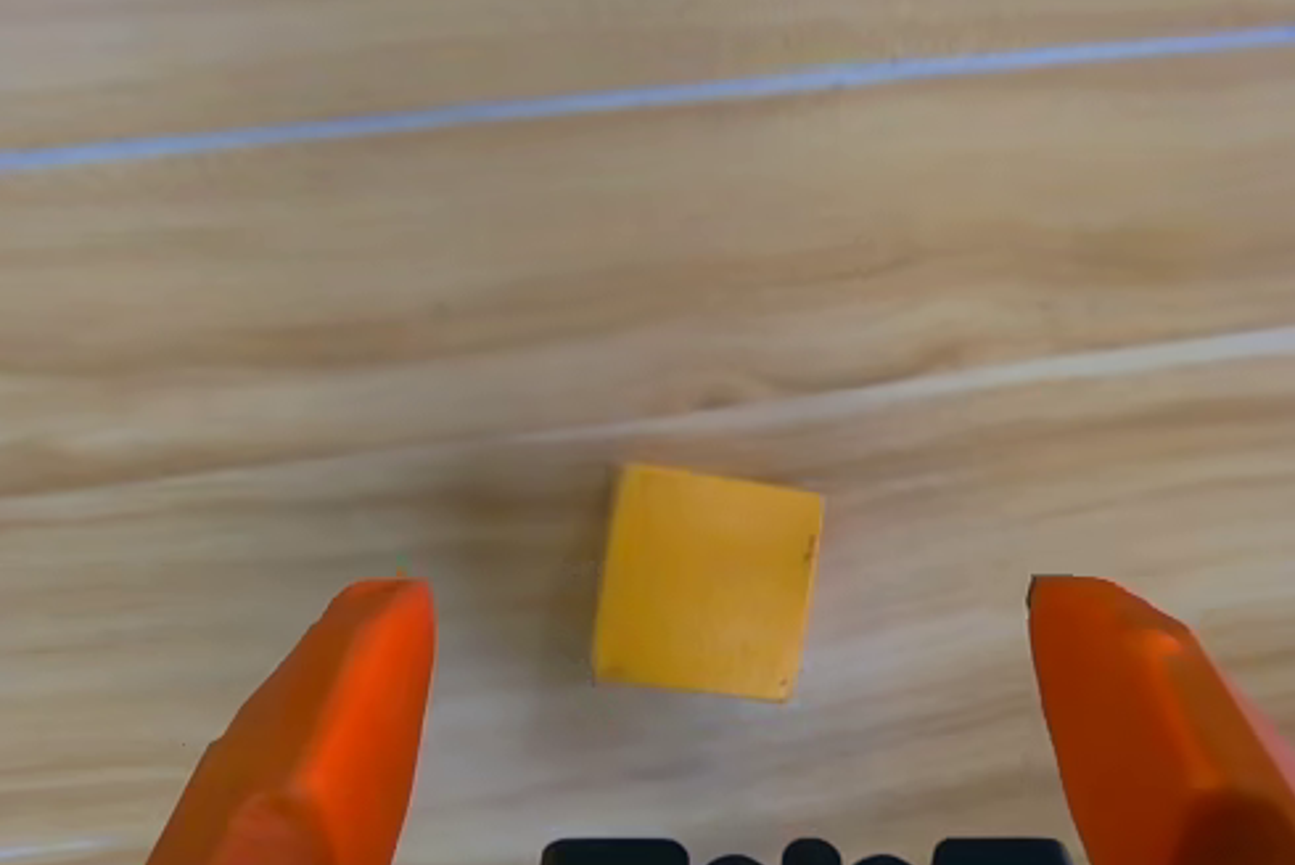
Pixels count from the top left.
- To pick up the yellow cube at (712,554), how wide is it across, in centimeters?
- Something like 3.9 cm.
